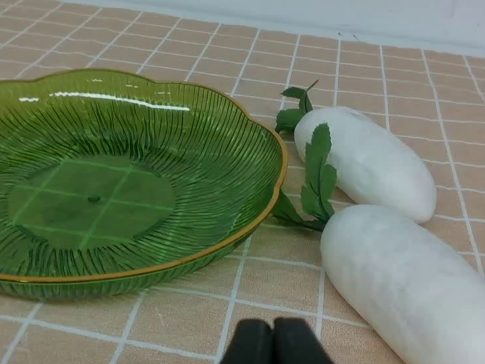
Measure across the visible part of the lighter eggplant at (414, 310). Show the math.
True size ≈ 5.9 cm
Edges: (385, 340), (465, 260)
Size in pixels = √((465 - 385)² + (340 - 260)²) = 113 px
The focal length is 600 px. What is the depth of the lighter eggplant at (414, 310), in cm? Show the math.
Distance = focal length · true size / size in pixels = 600 · 5.9 / 113 = 31.3 cm
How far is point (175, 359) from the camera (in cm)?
29.1
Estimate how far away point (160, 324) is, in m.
0.31
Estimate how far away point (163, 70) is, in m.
0.61
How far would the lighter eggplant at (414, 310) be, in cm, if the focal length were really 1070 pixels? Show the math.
Distance = focal length · true size / size in pixels = 1070 · 5.9 / 113 = 55.9 cm
